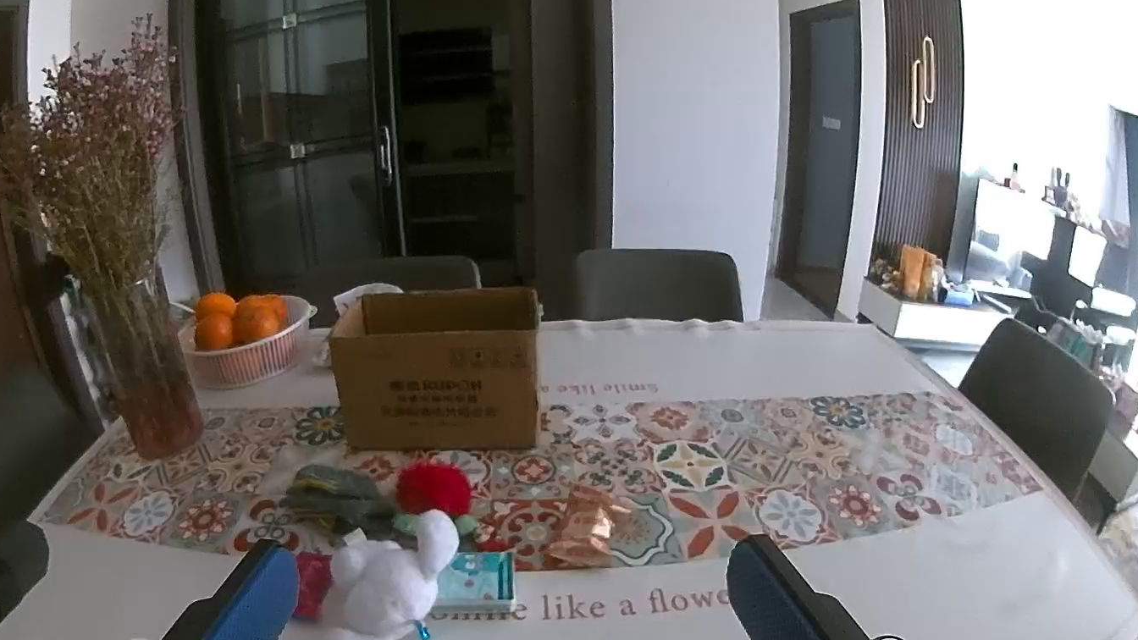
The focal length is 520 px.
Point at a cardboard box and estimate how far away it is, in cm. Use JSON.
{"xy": [430, 370], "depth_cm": 56.3}
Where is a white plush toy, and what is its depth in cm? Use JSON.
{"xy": [383, 588], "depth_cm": 36.6}
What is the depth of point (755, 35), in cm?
131.3
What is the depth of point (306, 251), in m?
1.844
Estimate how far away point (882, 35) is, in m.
1.798
